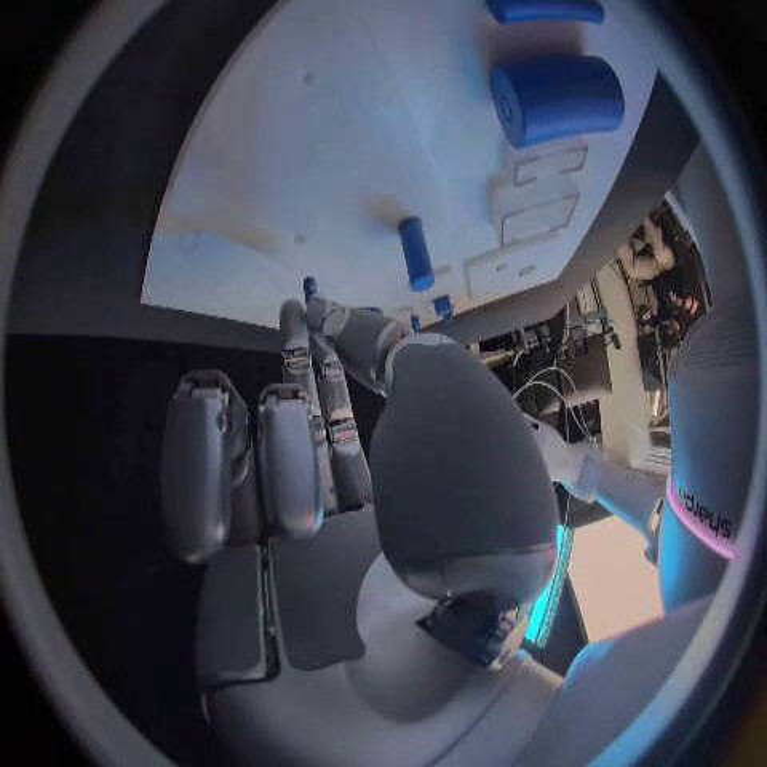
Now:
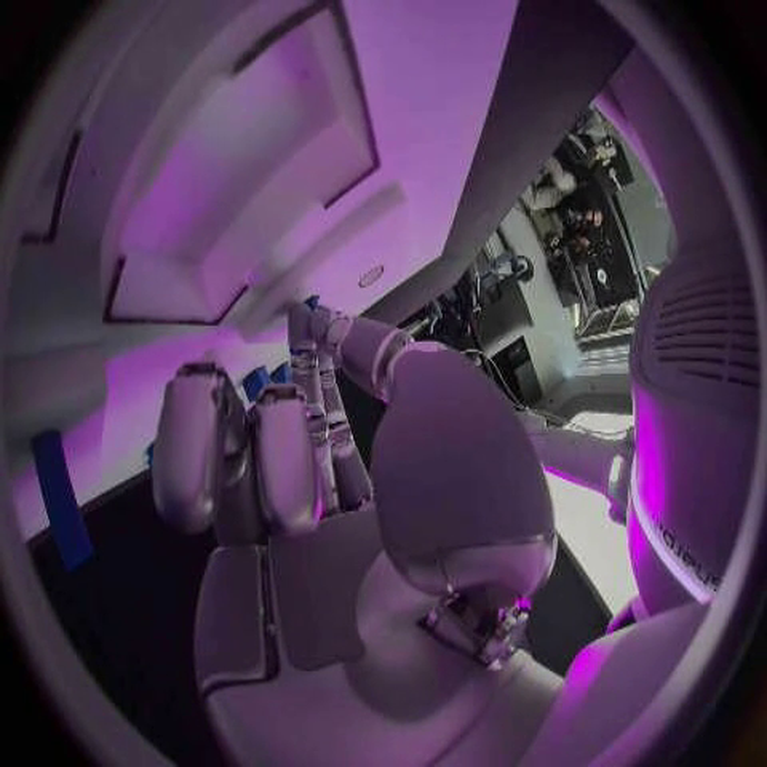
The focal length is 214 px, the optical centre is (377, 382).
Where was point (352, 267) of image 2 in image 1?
[522, 260]
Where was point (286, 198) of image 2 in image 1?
[542, 223]
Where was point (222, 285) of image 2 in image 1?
[512, 235]
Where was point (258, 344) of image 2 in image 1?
[462, 278]
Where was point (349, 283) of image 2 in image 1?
[514, 269]
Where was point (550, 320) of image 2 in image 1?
[628, 397]
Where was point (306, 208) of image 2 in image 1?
[543, 228]
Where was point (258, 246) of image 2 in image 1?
[526, 231]
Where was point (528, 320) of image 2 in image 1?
[608, 386]
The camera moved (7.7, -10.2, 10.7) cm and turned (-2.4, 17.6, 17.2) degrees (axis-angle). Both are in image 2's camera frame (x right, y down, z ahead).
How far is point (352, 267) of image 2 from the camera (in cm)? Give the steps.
Same point in image 1: (522, 260)
Lens distortion: too large to triangulate
Depth ≈ 12.9 cm
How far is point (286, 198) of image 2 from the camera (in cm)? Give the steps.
Same point in image 1: (542, 223)
Lens distortion: too large to triangulate
Depth ≈ 4.4 cm
